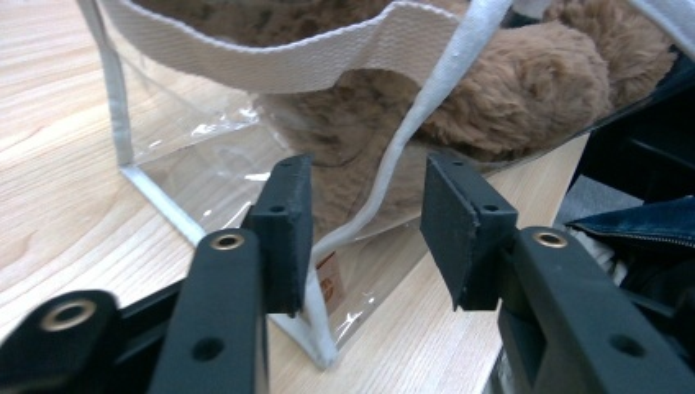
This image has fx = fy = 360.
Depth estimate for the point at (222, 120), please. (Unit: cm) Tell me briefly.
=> About 31.7cm from the camera.
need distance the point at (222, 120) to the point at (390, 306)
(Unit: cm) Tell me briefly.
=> Approximately 21.7cm.
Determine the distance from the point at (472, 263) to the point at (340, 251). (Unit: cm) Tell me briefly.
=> Best guess: 16.8cm.
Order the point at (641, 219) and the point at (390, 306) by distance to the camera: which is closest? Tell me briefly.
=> The point at (390, 306), I think.
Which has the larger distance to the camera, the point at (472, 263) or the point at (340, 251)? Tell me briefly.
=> The point at (340, 251) is the more distant one.
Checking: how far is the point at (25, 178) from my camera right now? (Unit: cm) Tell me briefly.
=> 24.0cm, roughly.
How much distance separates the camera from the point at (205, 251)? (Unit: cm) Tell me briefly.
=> Around 7.2cm.
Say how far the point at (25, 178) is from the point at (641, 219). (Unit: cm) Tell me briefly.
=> Roughly 53.5cm.
